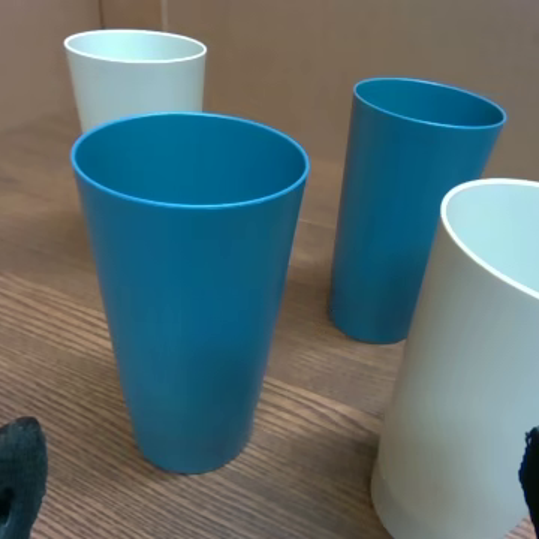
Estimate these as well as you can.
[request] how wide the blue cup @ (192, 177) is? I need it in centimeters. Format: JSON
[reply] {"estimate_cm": 7.4}
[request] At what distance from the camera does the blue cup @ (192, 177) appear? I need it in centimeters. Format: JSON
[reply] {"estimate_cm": 23.6}
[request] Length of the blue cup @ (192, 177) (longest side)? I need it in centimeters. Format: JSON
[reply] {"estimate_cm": 16.6}
